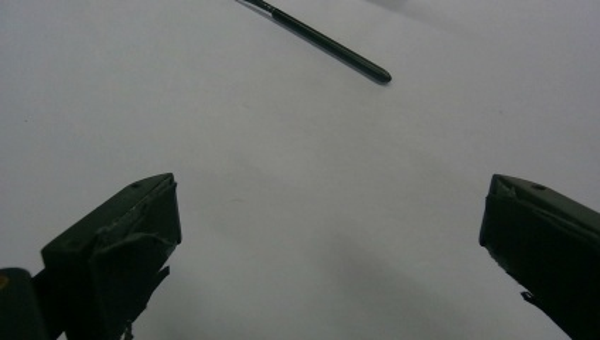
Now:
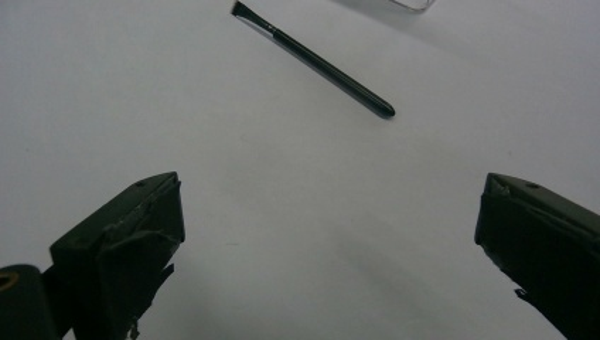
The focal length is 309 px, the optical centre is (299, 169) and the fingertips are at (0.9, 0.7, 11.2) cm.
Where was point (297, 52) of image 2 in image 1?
[296, 28]
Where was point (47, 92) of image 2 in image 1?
[47, 70]
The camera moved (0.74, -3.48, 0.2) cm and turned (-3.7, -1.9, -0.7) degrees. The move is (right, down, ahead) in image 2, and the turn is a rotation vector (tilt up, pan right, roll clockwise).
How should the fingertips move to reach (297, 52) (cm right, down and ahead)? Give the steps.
Same point in image 1: (296, 28)
Lens distortion: small
With the camera's turn undone = (296, 28) rotated by (3.7, 1.9, 0.7) degrees = (308, 3)
Parallax in y = 3 − 52 = -49 px
Pixels from centre = 3 − 169 = -166 px
Depth = (focal length × move down − pixels from centre × move ahead) ÷ parallax = (309 × (-3.48) − (-166) × 0.2) ÷ (-49) = (-1075.32 − (-33.2)) ÷ (-49) = -1042.12 ÷ (-49) = 21.3 cm
Right of the camera = (x − centre x) × depth ÷ focal length = (297 − 299) × 21.3 ÷ 309 = -0.1 cm
Down from the camera = (y − centre y) × depth ÷ focal length = (52 − 169) × 21.3 ÷ 309 = -8.1 cm
Offset = (right, down, depth) − fingertips = (-0.1, -8.1, 21.3) − (0.9, 0.7, 11.2) = (-1.0, -8.8, 10.1) cm
Would the fingertips close on that exact spot? no
